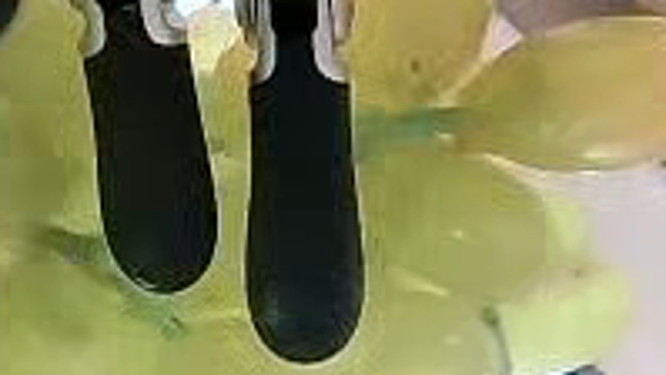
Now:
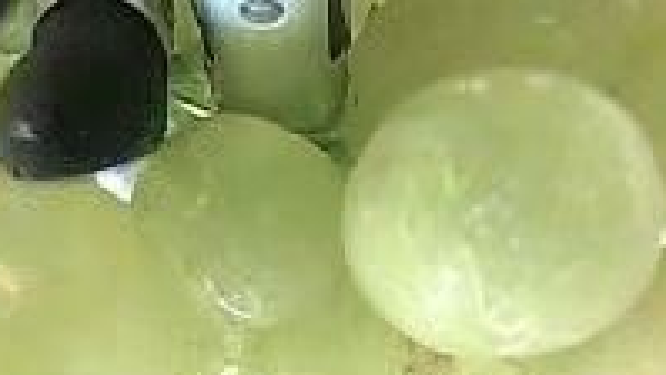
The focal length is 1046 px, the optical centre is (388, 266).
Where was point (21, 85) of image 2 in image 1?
out of view
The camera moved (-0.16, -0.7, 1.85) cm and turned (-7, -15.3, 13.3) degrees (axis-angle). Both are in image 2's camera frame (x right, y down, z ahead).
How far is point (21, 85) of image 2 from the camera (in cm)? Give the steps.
Match in image 1: out of view, so can't triangulate
Estimated depth ≈ 10.2 cm
